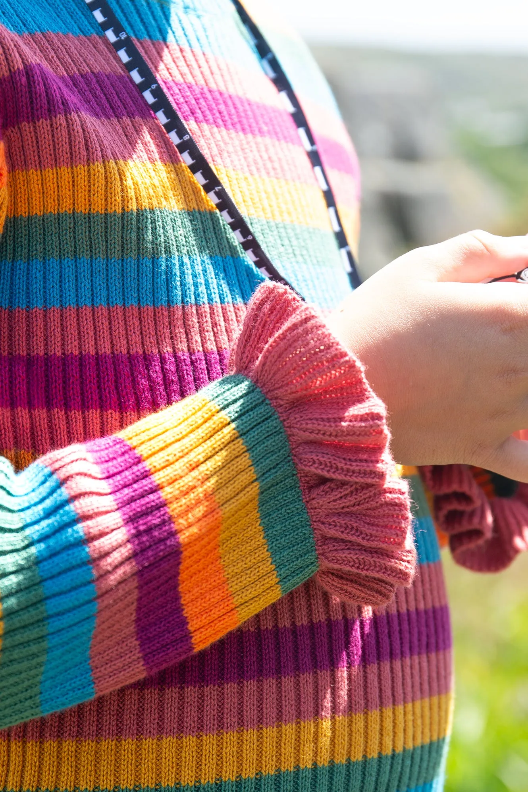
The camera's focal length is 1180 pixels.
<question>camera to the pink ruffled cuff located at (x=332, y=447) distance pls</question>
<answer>I'd say 18.5 inches.</answer>
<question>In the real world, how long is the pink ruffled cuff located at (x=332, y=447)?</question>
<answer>Around 5.3 inches long.</answer>
